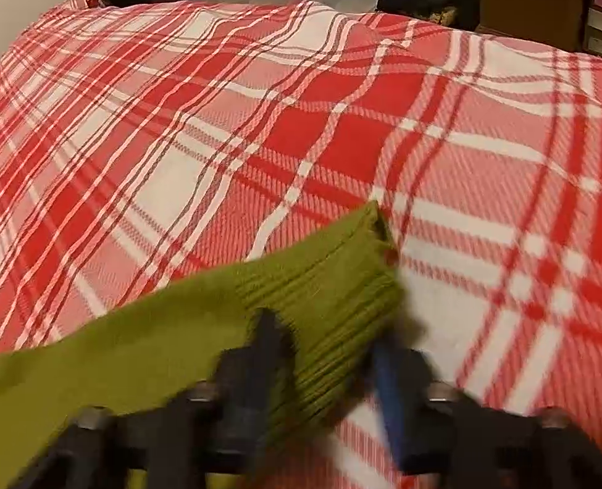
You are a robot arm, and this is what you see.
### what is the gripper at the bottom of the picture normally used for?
it's used for grabbing and holding things.

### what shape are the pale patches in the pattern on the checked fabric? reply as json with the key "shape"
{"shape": "rectangle"}

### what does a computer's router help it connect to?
a network or the internet

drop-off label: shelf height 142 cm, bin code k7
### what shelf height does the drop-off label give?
142 cm

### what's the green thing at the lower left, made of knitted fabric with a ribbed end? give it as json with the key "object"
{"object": "sleeve"}

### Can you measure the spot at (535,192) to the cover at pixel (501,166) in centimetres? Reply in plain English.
Approximately 1.7 centimeters.

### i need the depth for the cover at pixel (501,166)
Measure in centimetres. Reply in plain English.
Depth: 12.3 centimeters.

